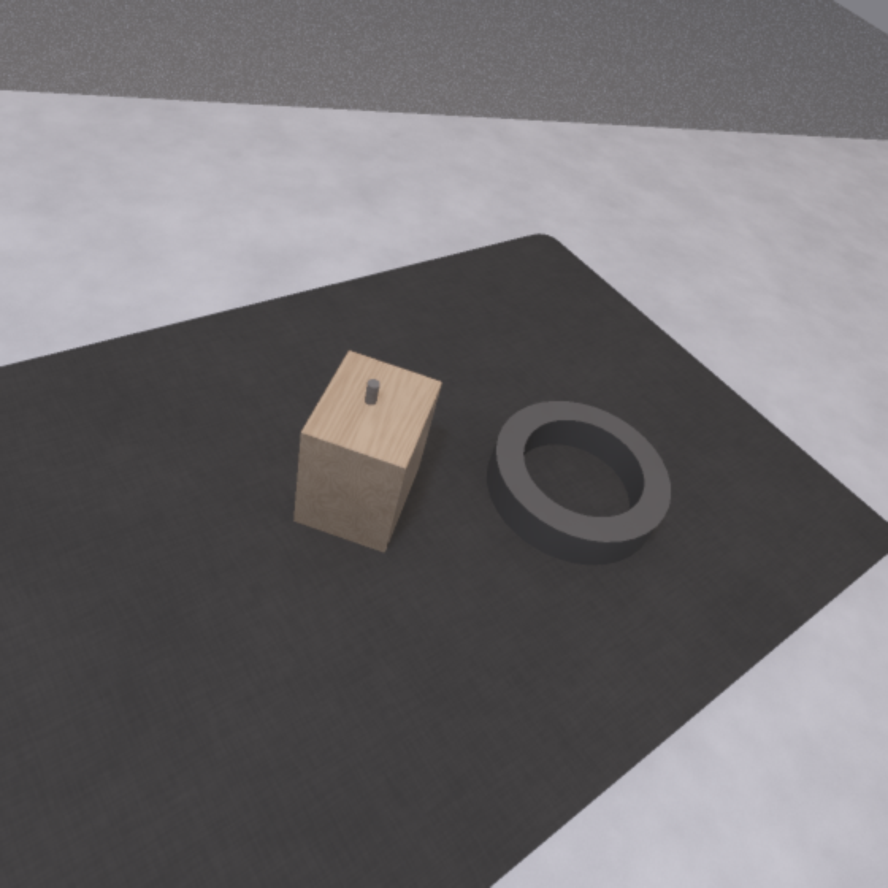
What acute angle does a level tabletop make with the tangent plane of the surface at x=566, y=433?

90 degrees

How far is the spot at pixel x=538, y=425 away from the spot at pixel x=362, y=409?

135 mm

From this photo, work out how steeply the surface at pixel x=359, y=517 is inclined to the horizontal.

90 degrees

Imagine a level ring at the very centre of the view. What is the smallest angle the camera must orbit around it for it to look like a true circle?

43 degrees

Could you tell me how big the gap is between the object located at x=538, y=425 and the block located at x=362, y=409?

43 mm

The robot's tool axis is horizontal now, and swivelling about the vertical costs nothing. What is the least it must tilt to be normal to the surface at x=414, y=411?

90 degrees

